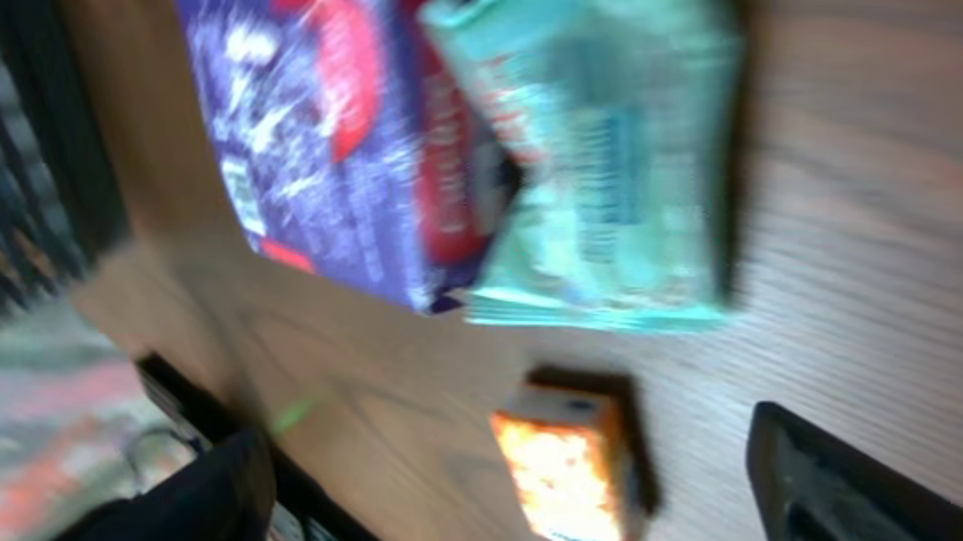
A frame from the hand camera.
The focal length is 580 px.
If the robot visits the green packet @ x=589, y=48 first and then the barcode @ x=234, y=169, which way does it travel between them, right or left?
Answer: left
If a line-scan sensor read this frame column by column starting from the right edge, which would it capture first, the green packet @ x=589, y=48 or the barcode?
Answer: the green packet
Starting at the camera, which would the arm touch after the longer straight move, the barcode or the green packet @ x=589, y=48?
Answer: the barcode
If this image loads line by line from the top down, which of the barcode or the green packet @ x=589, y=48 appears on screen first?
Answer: the green packet
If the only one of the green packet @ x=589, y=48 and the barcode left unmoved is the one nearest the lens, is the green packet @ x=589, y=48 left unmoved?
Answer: yes
